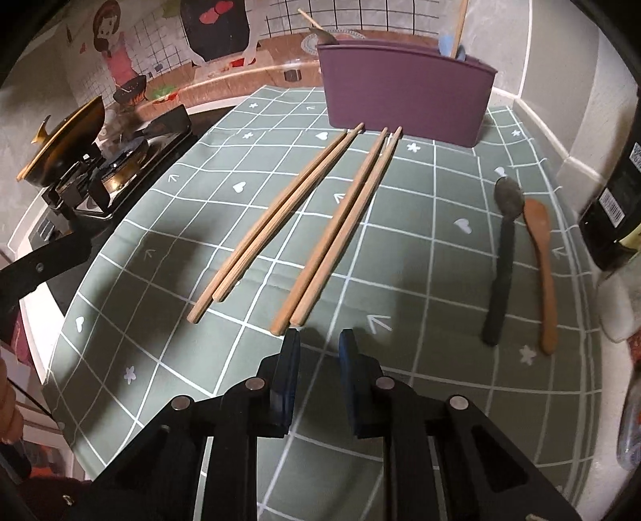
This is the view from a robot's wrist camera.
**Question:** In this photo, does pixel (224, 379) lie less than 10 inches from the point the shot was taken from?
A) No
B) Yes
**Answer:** B

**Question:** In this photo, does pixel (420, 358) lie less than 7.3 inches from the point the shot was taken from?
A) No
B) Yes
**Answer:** B

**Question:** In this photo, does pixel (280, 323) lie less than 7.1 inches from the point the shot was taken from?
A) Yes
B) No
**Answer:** A

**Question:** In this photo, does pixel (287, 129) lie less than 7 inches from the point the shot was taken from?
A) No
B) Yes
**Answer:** A

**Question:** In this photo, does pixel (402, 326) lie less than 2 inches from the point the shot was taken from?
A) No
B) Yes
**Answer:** A

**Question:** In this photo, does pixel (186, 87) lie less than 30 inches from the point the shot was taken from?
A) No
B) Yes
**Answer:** B

